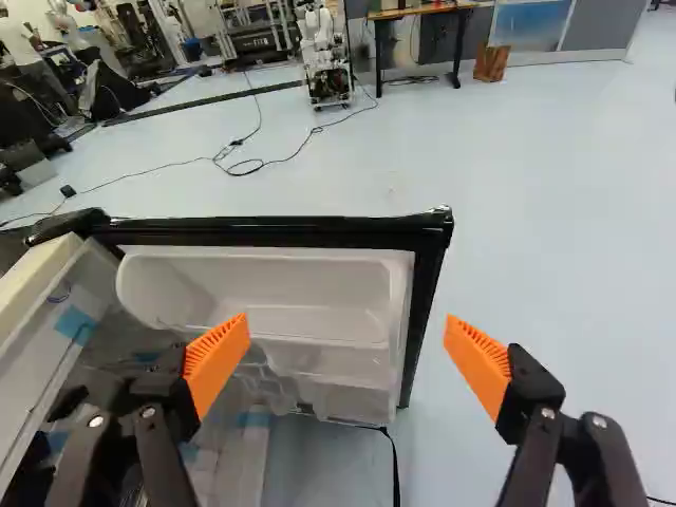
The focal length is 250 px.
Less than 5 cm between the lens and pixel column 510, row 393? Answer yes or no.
no
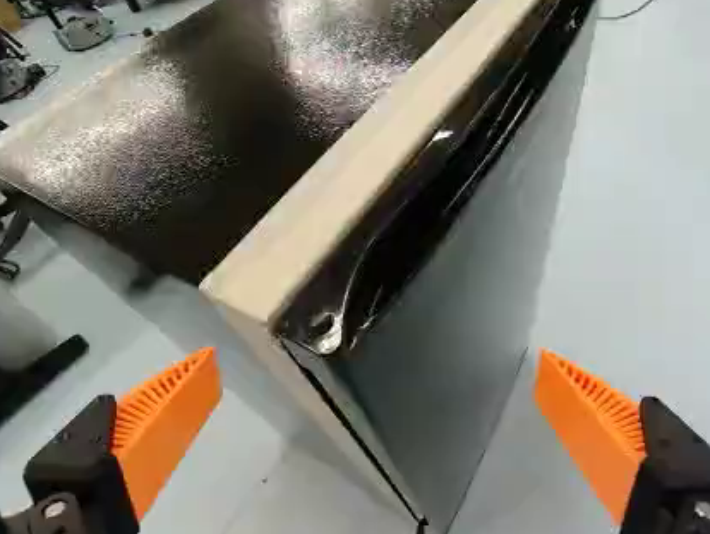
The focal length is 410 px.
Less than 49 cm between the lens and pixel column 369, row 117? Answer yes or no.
yes
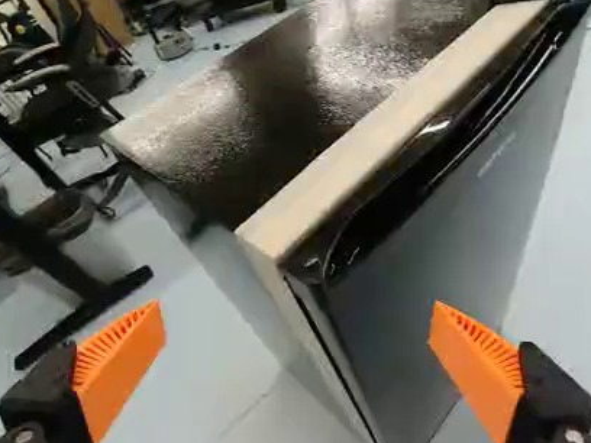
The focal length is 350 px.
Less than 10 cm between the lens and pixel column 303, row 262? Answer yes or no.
no
